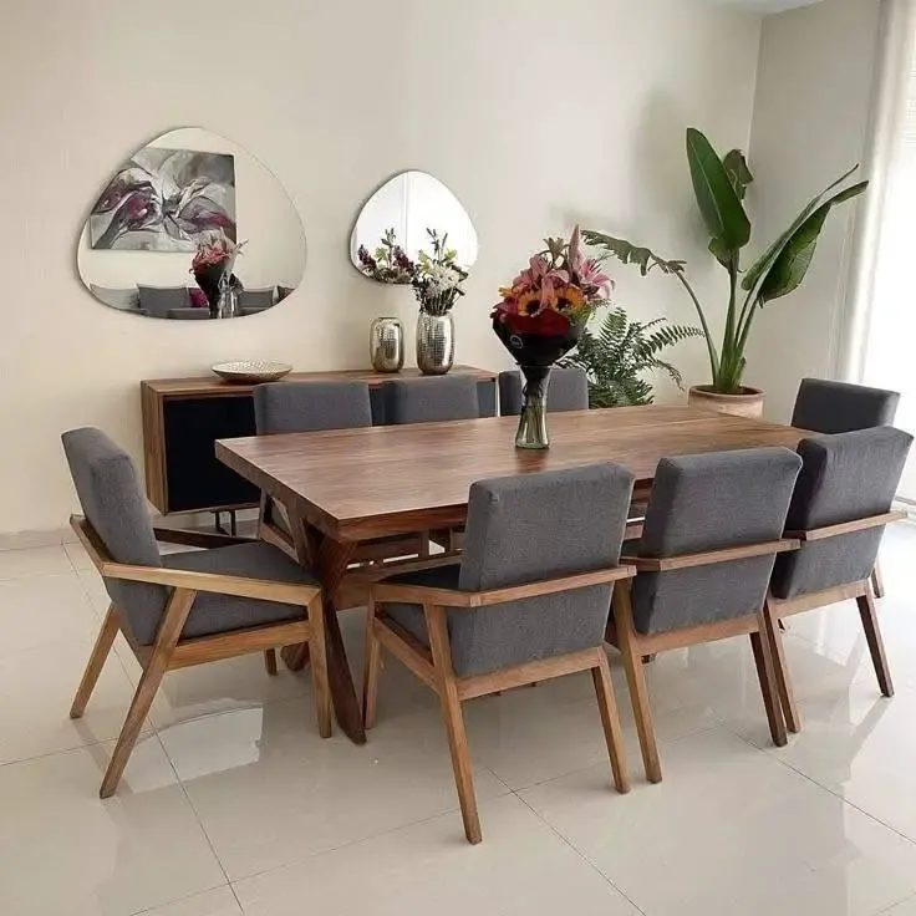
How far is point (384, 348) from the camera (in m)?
4.738
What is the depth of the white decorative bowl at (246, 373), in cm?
435.5
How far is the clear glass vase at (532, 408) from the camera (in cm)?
311.1
